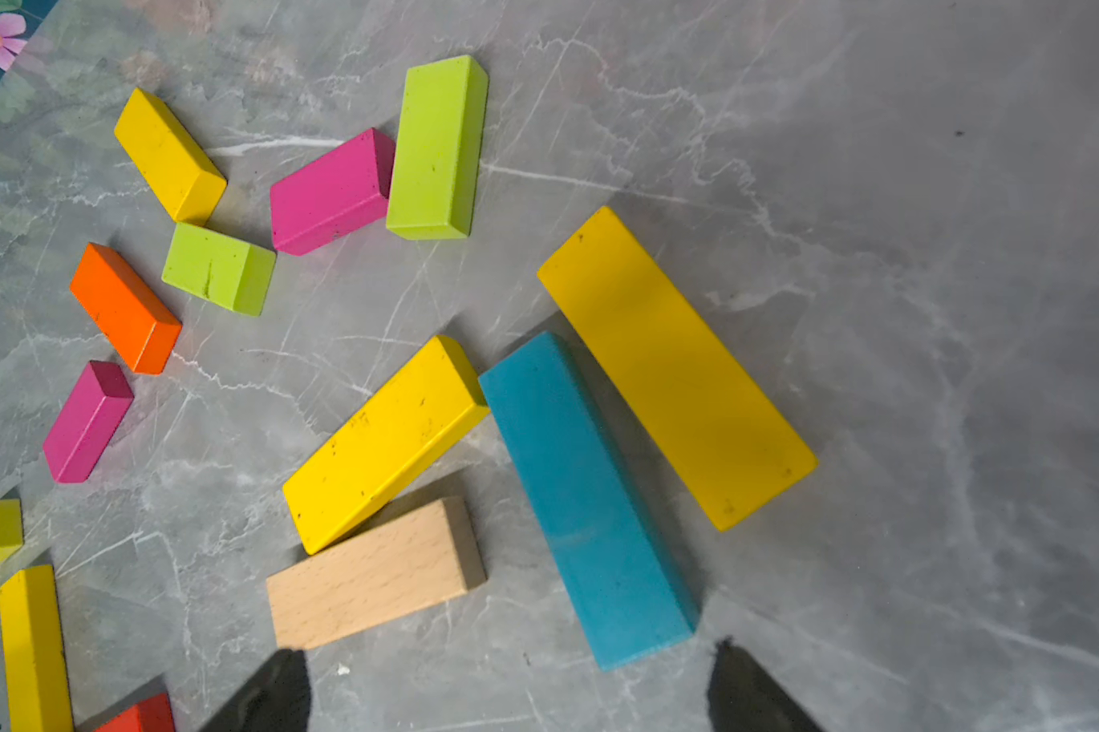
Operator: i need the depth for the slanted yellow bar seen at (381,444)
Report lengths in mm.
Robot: 197
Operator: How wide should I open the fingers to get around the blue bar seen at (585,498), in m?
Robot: 0.029
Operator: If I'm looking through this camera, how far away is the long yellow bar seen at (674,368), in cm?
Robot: 15.1
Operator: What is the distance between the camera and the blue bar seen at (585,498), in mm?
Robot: 157
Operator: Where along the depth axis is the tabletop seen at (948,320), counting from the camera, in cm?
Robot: 13.4
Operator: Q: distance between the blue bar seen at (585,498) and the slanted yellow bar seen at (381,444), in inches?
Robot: 3.1
